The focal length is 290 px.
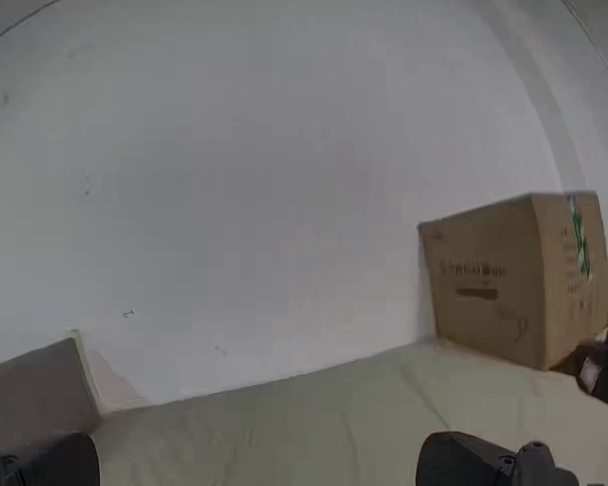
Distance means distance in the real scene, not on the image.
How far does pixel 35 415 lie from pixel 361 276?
1259 millimetres

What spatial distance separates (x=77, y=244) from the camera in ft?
3.04

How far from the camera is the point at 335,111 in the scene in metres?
1.20

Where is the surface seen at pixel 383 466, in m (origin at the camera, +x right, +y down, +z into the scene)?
(0.177, 0.420, 0.432)

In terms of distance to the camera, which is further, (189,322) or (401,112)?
(401,112)

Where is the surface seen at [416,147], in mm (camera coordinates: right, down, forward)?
(524, -453, 1257)

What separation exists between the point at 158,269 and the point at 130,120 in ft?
2.22

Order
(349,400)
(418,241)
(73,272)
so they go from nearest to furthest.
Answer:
(349,400) < (73,272) < (418,241)

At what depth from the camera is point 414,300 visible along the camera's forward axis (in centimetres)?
117.4

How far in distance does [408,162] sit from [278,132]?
1.908ft

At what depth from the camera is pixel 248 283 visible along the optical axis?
104.6 centimetres

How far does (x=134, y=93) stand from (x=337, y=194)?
99.5 centimetres

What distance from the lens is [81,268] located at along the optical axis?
0.92 m

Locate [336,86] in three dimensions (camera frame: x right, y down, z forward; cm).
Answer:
(16.6, -72.1, 121.6)

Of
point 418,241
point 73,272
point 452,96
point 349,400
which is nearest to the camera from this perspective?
point 349,400

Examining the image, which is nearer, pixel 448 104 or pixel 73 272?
pixel 73 272

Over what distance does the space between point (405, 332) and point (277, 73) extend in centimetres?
125.3

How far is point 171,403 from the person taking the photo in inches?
36.22

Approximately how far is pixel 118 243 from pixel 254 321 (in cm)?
62.3

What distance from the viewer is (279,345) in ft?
3.40

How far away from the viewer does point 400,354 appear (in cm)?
103.8

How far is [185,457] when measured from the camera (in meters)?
0.55

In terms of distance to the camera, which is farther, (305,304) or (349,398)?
(305,304)
